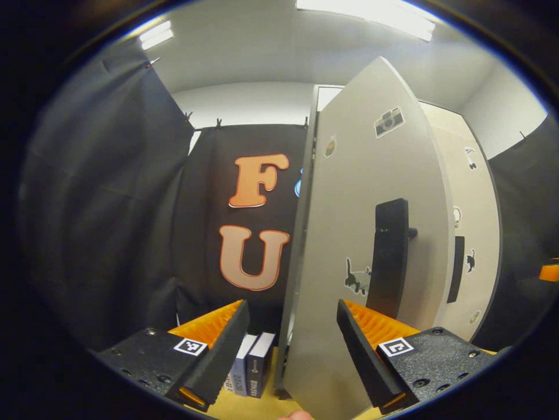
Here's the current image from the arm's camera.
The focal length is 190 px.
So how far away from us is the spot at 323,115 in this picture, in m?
0.374 m
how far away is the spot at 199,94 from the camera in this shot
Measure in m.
1.638 m
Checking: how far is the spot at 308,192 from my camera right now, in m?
0.337 m
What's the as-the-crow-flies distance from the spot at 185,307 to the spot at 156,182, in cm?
62.6 cm
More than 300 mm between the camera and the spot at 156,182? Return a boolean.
true
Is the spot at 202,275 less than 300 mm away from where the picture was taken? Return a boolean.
false
